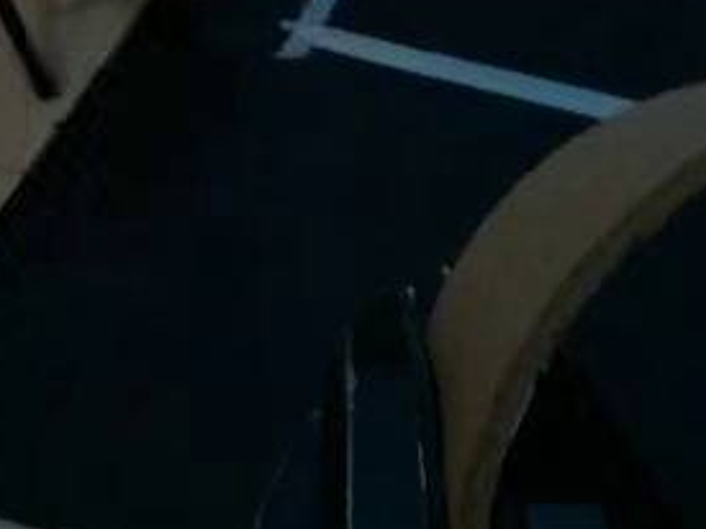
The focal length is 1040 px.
The depth at the spot at (145, 216) is 101.9 centimetres.
The vector from the spot at (481, 427) to the spot at (170, 39) has a length of 114.6 centimetres.
Checking the spot at (481, 427) against the spot at (170, 39), the farther from the camera turns out to be the spot at (170, 39).
From where the picture was taken, the spot at (103, 270) is about 98.4 centimetres away.
The spot at (368, 70) lies at roughly 113.1 centimetres from the camera.
The range from the camera to the spot at (301, 42) is 116.0 centimetres.
The estimated distance from the spot at (145, 216) to the spot at (301, 42) is 28.6 centimetres.
The distance between the lens and the spot at (291, 137) is 107.7 centimetres.
